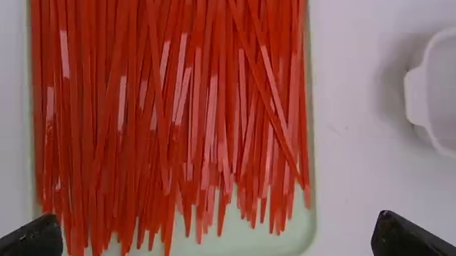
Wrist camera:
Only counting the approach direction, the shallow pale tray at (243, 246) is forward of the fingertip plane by 15.9 cm.
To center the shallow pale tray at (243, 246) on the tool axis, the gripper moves 2.7 cm to the right and 18.7 cm down.
